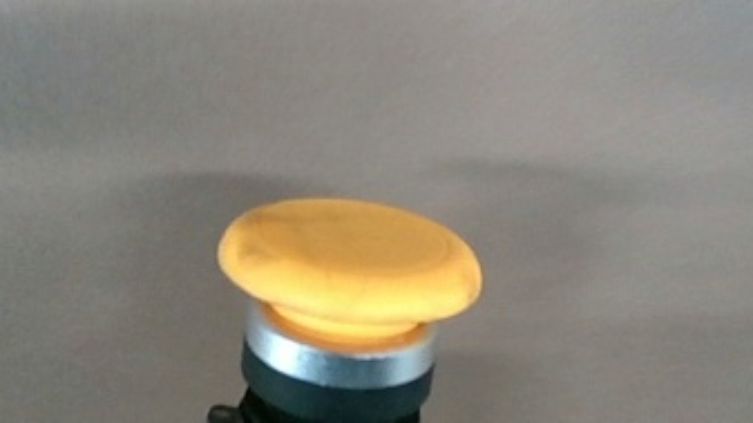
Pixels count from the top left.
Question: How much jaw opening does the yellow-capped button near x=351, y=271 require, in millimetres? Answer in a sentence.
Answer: A gripper closing on the yellow-capped button near x=351, y=271 needs an opening of about 38 mm.

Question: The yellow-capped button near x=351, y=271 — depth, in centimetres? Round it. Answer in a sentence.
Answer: The yellow-capped button near x=351, y=271 is at a depth of 12 cm.

